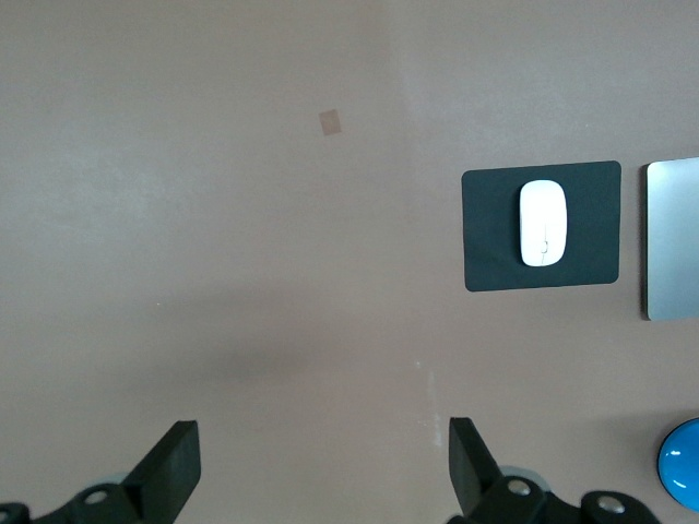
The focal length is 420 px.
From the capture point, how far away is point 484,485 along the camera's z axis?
11.3cm

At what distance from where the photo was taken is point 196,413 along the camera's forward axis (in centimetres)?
62.1

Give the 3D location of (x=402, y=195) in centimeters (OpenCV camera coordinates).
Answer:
(6.6, -9.4, 56.2)

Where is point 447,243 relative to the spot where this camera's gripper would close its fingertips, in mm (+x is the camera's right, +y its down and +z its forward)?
(137, -93, 406)

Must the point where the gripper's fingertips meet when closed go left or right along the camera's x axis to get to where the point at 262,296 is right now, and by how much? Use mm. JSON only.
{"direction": "left", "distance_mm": 115}

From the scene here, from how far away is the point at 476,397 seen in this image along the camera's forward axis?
1.980 feet

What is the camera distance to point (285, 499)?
63.9 centimetres

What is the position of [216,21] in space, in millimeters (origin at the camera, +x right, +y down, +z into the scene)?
(-173, -312, 533)

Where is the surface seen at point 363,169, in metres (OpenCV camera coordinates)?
(0.013, -0.128, 0.558)

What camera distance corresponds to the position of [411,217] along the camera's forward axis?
0.566 meters

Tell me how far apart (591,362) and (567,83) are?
0.378m

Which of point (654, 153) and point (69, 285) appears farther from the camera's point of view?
point (69, 285)

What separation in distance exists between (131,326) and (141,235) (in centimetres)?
13.4

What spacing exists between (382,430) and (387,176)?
0.363 metres

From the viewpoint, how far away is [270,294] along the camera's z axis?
1.931 ft

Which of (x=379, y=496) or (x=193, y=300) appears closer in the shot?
(x=193, y=300)

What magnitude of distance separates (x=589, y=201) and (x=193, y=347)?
0.579m

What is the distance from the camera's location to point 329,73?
540 mm

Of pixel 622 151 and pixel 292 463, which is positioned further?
pixel 292 463

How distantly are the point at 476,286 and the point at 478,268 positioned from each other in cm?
2.6

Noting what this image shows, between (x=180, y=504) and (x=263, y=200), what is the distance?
0.468 meters

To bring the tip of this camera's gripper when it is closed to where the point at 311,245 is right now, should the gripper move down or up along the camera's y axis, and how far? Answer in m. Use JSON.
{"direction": "up", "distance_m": 0.092}

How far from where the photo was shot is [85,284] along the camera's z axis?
23.41 inches

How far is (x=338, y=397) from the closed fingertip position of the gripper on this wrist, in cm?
46.3

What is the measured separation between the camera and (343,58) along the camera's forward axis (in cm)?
53.6
